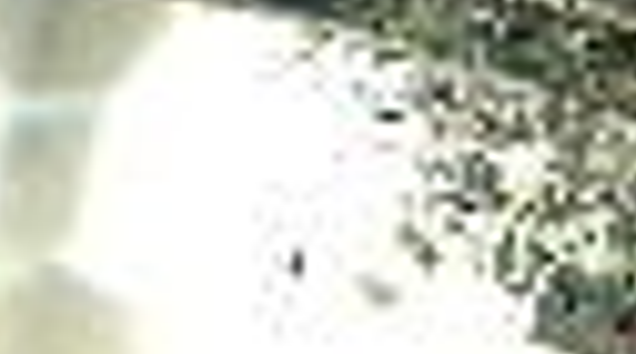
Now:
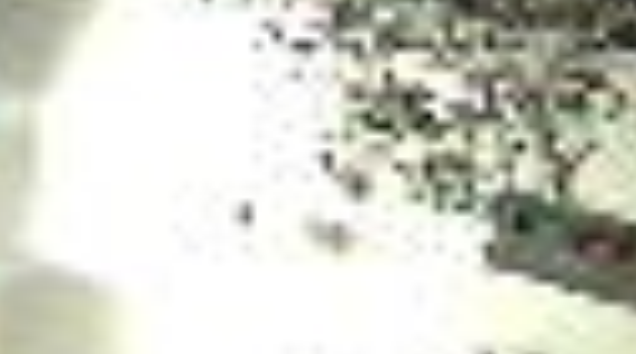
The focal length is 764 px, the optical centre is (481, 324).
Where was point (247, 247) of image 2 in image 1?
[291, 294]
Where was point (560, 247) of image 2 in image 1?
[602, 328]
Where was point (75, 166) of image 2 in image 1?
[122, 187]
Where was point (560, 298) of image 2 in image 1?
out of view
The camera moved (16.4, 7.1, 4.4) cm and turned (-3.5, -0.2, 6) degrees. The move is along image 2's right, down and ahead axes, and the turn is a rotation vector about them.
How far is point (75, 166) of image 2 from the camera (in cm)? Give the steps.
Match in image 1: (122, 187)
Lens distortion: too large to triangulate
Depth by eye ≈ 346.8 cm
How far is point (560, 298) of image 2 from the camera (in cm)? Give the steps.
Match in image 1: out of view, so can't triangulate
Depth by eye ≈ 315.6 cm
